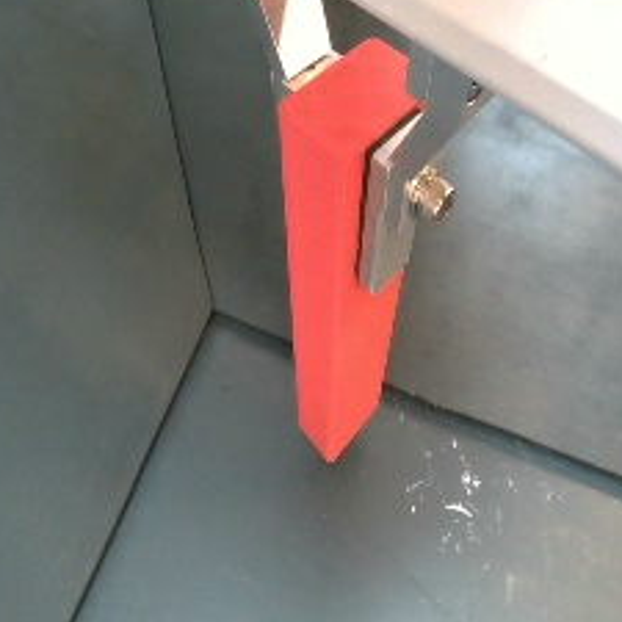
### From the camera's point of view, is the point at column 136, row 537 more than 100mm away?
yes

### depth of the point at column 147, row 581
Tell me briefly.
226mm, roughly.

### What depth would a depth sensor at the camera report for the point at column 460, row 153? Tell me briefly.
About 245mm.

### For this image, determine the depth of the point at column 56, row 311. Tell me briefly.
Its depth is about 224mm.

